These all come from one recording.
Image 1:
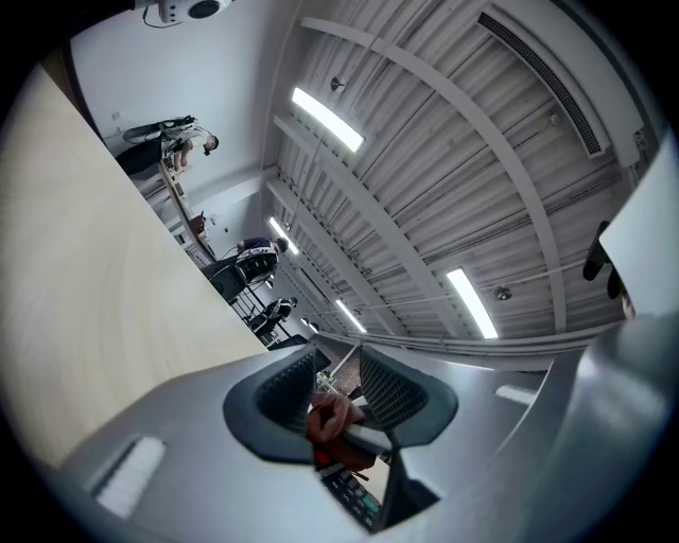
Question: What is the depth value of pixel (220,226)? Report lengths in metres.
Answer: Close to 3.8 m.

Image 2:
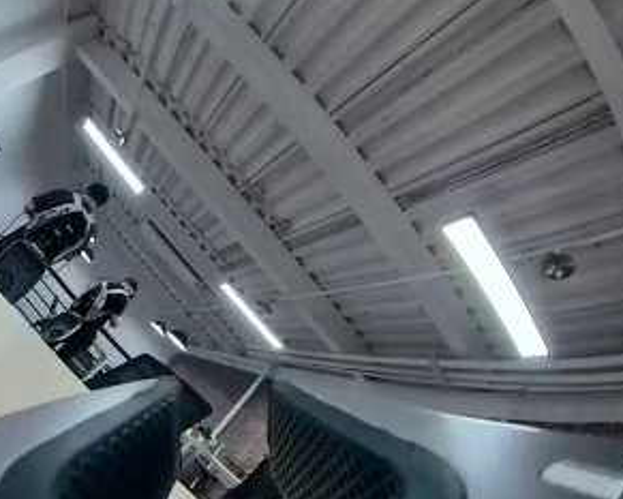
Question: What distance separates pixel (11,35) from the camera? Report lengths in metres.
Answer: It's about 2.0 m away.

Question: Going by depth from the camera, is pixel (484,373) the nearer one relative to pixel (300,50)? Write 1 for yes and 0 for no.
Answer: 0

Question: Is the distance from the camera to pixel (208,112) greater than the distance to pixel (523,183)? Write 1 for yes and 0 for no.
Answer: 1

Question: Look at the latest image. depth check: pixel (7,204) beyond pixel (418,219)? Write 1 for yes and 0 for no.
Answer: 1

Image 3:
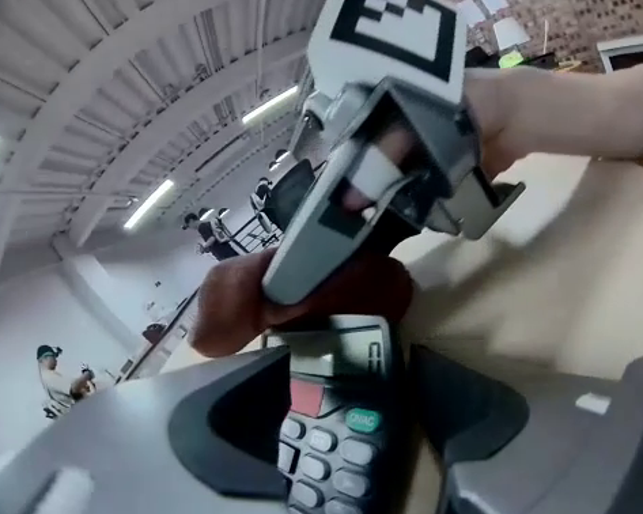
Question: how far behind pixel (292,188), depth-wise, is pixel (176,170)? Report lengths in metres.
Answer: About 2.6 m.

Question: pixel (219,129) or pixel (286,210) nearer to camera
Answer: Looks like pixel (286,210).

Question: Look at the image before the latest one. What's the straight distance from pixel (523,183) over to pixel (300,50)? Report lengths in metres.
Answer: roughly 1.8 m

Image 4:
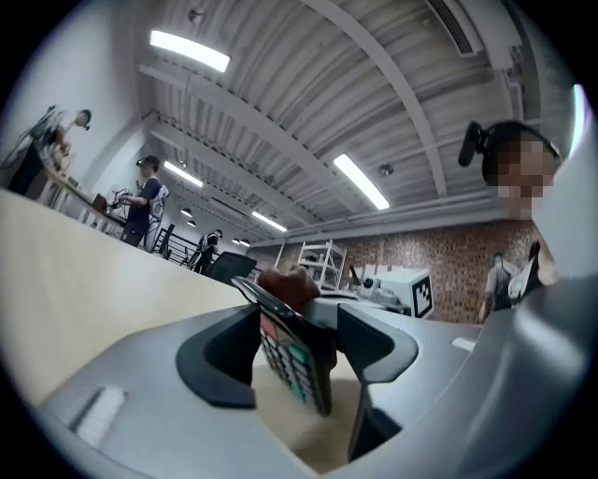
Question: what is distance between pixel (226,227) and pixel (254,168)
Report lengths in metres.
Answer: I'd say 2.7 m.

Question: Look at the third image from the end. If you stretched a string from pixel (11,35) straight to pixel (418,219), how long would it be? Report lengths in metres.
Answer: approx 4.4 m

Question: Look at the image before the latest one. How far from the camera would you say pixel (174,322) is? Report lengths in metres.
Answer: I'd say 1.5 m.

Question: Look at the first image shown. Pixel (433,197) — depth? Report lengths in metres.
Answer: 1.8 m.

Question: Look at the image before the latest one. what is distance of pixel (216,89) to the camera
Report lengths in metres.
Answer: Maybe 2.3 m.

